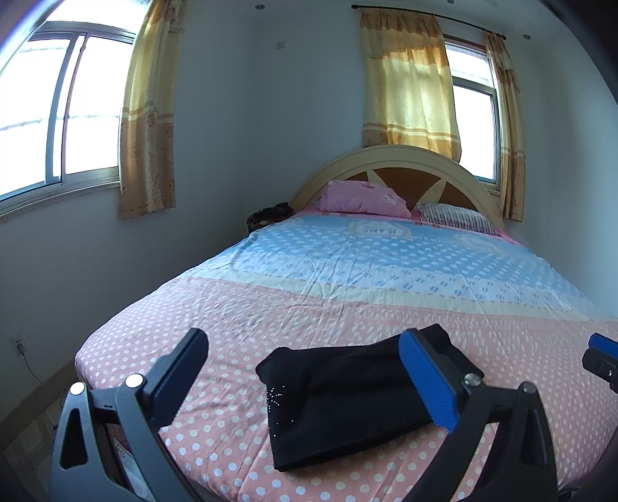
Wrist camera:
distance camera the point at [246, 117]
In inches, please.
About 74.9 inches
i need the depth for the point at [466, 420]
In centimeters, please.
About 4.2 centimeters
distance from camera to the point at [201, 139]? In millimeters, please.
About 1440 millimeters
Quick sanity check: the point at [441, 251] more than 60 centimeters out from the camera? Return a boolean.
True
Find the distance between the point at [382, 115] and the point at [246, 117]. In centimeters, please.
About 125.2 centimeters
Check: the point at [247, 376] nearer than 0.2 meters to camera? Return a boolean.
False
